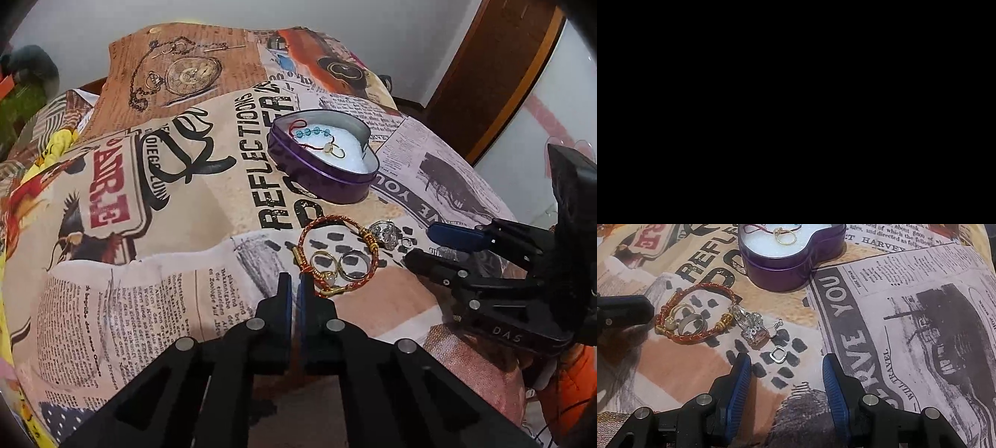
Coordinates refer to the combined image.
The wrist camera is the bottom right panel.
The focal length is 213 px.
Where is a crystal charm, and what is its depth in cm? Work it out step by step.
Location: (751, 326)
Edge pixels: (741, 328), (761, 316)
Size in pixels = √((761 - 741)² + (328 - 316)²) = 23 px
Actual size ≈ 1.7 cm
Depth = focal length · actual size / size in pixels = 213 · 1.7 / 23 = 15.7 cm
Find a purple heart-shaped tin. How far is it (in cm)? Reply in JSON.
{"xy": [790, 276], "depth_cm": 16.0}
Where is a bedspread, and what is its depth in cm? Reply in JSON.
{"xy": [911, 321], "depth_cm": 13.9}
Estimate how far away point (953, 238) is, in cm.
20.2
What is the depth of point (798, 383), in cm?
11.8
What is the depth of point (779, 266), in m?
0.152
